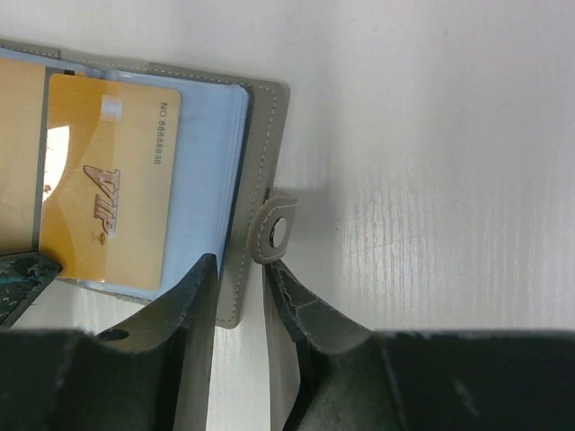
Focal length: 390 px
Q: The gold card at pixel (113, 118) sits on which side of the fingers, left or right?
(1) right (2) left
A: 2
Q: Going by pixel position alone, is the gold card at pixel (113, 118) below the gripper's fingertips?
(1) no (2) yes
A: 1
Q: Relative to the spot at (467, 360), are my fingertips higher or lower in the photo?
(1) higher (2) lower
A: 1
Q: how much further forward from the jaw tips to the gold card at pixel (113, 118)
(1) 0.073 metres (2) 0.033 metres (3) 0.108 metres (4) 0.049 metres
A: 4
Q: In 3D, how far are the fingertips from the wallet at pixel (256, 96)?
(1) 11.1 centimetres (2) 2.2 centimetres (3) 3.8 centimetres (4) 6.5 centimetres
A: 4
